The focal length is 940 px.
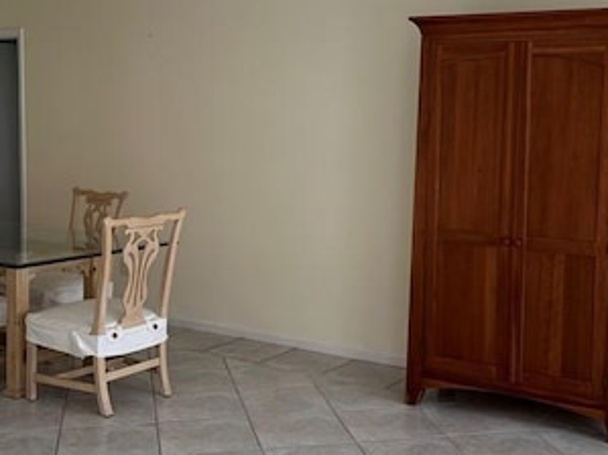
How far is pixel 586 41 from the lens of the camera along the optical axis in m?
4.03

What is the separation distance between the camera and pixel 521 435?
428 cm

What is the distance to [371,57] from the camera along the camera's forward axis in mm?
5255

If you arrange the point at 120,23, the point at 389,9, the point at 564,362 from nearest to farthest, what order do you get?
1. the point at 564,362
2. the point at 389,9
3. the point at 120,23

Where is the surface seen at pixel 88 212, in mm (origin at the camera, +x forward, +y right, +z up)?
(5970, -1347, 99)

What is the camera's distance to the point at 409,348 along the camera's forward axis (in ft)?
15.3

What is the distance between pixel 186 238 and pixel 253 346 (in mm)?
892

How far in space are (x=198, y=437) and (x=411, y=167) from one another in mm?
1896

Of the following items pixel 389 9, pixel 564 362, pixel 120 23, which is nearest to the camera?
pixel 564 362

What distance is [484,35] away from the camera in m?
4.27

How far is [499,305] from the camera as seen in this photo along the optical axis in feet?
14.4

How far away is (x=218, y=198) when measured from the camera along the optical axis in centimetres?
601

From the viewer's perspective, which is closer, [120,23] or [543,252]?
[543,252]

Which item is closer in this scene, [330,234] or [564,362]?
[564,362]

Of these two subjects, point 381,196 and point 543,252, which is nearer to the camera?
point 543,252

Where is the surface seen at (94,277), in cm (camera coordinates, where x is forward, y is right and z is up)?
(536, -117, -28)

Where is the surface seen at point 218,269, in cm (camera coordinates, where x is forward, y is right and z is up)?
(606, -54, -26)

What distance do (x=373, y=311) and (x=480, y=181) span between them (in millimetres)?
1326

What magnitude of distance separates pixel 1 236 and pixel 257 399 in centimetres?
179

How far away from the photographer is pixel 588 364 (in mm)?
4169

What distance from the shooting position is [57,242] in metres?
5.26

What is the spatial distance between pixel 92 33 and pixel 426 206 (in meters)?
3.07

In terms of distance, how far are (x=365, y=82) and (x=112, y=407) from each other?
7.25ft
